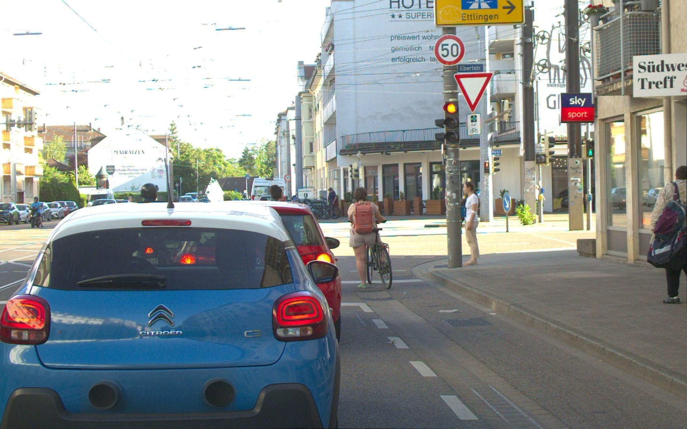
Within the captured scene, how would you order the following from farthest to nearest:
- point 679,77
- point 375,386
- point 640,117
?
point 640,117 → point 679,77 → point 375,386

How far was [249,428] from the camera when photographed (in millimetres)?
5507

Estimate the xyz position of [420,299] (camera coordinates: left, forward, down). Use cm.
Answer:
(-119, 1846, 133)

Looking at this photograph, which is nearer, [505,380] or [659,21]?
[505,380]

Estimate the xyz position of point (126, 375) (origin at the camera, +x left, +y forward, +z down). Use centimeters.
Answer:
(97, 555, 75)

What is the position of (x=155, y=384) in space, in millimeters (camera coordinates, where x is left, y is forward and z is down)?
(837, 5516, 780)

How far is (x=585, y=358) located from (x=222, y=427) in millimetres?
6476

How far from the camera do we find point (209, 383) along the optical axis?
5.55 m

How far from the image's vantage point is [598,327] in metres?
12.6

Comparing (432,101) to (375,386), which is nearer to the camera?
(375,386)

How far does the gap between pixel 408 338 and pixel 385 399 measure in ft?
13.6

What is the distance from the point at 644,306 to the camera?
1436 cm

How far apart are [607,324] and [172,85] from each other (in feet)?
108

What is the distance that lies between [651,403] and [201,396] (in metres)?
4.46

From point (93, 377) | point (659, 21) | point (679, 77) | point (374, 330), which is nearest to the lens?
point (93, 377)

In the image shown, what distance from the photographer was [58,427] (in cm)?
545

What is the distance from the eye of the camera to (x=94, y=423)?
5474 millimetres

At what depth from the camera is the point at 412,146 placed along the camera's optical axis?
67619 millimetres

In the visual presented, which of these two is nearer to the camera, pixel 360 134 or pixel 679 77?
pixel 679 77

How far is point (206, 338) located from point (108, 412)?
1.80 feet

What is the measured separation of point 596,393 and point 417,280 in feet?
41.4

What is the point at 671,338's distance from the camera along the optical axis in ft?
37.9

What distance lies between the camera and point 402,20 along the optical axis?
73.9 metres
